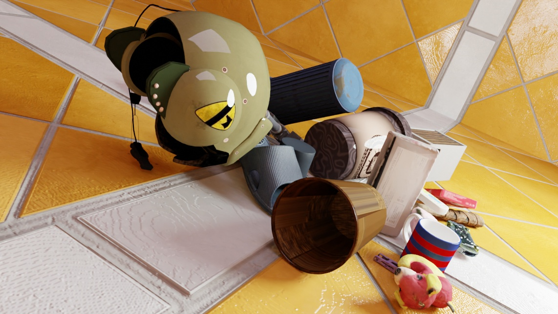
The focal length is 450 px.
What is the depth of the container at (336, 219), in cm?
68.0
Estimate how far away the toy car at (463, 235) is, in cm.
90.0
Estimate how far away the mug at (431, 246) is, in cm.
76.4
